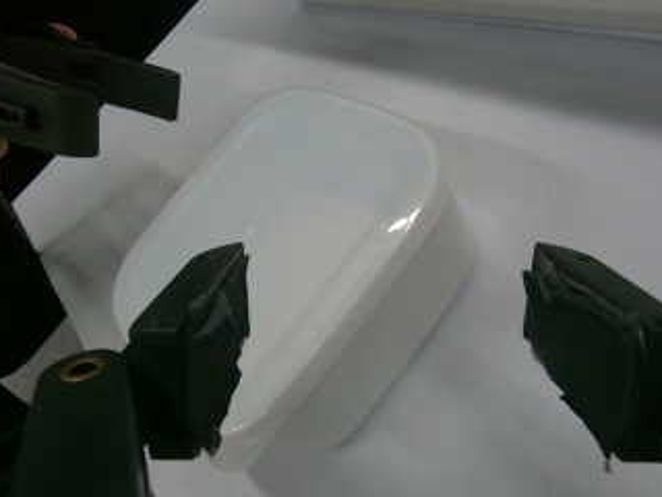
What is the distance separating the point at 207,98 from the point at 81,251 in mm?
152

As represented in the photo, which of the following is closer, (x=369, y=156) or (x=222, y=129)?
(x=369, y=156)

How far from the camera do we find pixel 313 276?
5.56 inches

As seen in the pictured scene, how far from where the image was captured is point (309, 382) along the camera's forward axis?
0.442 ft

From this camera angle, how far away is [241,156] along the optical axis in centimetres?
18.7

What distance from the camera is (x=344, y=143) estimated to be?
16.0cm

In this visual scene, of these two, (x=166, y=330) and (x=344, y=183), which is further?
(x=344, y=183)

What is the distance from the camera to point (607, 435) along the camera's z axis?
71mm

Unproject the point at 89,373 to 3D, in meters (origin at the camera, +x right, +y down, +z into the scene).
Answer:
(-0.037, 0.019, 0.070)

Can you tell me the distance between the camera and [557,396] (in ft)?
0.49

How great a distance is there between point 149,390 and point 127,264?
132 millimetres

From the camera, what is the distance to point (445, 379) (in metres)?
0.17

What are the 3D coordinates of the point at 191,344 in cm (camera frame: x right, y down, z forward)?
(-2.3, 1.6, 7.4)

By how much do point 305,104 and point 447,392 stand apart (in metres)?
0.12

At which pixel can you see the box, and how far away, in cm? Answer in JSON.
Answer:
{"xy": [294, 226], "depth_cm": 15.5}

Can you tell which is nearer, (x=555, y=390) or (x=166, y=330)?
(x=166, y=330)

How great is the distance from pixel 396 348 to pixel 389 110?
0.14m

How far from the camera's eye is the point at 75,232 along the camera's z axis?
1.191 feet
